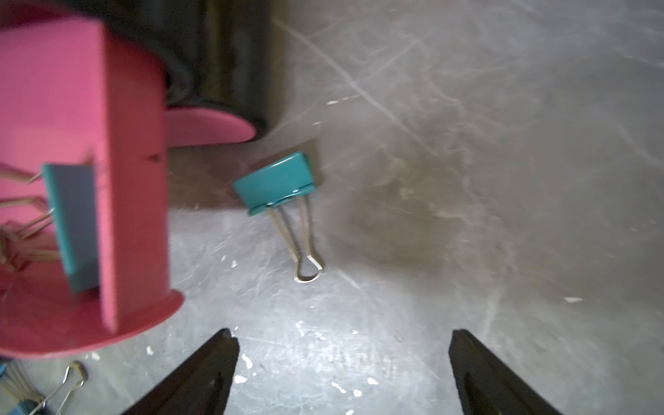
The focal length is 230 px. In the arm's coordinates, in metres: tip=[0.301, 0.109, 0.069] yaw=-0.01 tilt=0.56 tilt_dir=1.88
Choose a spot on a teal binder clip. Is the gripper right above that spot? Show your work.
Teal binder clip: at (282, 182)
Where the gripper would land: (357, 294)
Error right in the picture ≈ -0.050 m
Error up in the picture ≈ 0.071 m
Picture right, in the arm's axes = (cos(yaw), sin(yaw)) = (cos(-0.01), sin(-0.01)) = (1.000, -0.010)
Picture up, in the arm's axes = (-sin(yaw), cos(yaw)) = (0.010, 1.000)
Move = error right · picture right + error up · picture up = -0.050 · (1.000, -0.010) + 0.071 · (0.010, 1.000) = (-0.049, 0.071) m
Goal = tip + move = (0.301, 0.109) + (-0.049, 0.071) = (0.252, 0.180) m
Length of the move = √((-0.049)² + 0.071²) = 0.086 m
Lined up (within 0.02 m)? 0.086 ≥ 0.02, so no
